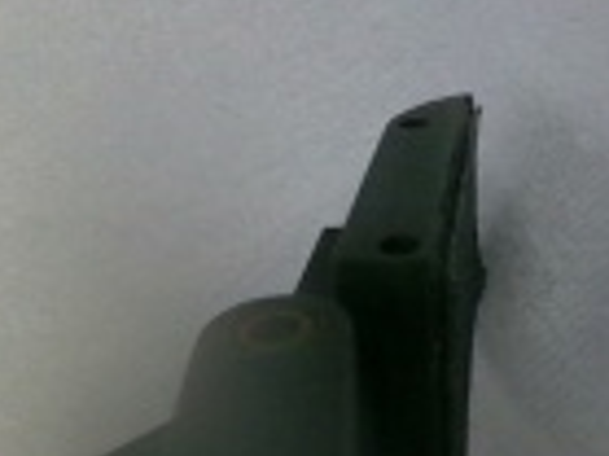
1. Please compute the straight-line distance between the spot at (x=173, y=160) and the spot at (x=6, y=85). Give it in inches.
1.5
2. Give me the depth of the spot at (x=427, y=32). Give it in inches.
5.4
3. Could you tell me how far apart the spot at (x=580, y=304) and the spot at (x=431, y=449) really are in inches?
1.4
4. Would the spot at (x=431, y=449) be more than 4.3 inches from the camera in this shot?
no
